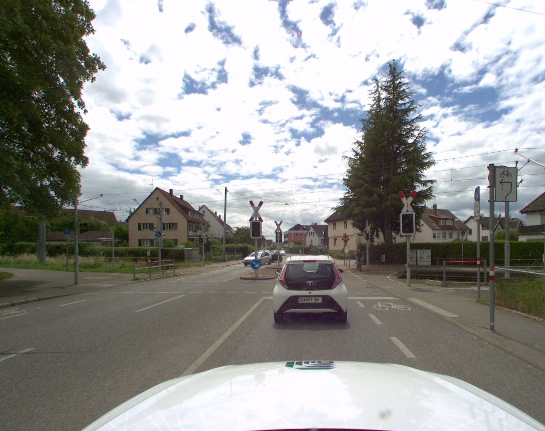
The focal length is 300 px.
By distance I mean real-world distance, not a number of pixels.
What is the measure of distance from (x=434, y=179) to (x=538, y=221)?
18328 millimetres

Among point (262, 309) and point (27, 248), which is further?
point (27, 248)

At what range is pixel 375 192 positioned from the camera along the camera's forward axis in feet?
81.9

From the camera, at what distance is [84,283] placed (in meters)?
15.6

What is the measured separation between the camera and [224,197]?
4134cm

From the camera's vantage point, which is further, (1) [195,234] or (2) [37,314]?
(1) [195,234]

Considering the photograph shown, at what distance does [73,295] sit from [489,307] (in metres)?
14.1

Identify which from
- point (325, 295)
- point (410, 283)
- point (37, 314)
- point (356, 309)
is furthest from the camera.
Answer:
point (410, 283)

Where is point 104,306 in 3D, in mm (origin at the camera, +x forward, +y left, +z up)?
(9178, 4888, -2681)

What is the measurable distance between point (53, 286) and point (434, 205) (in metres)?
62.3

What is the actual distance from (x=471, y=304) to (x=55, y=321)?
1049cm

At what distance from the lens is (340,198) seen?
87.9ft

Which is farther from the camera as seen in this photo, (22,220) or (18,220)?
(22,220)

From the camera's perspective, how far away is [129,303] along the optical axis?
9.64 metres

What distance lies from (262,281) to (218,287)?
2.87 metres

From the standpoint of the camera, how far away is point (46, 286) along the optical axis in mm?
14047

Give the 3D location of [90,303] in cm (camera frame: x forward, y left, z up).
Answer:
(988, 568, -277)

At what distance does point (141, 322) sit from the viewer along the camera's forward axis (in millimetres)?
6805

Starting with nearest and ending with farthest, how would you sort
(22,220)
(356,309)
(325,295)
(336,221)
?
(325,295)
(356,309)
(336,221)
(22,220)

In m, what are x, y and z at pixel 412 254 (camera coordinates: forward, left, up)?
(24.47, -12.18, -3.30)

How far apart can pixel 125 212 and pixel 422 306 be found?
77.2 meters

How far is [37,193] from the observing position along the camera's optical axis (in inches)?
585

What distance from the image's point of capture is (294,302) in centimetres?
597
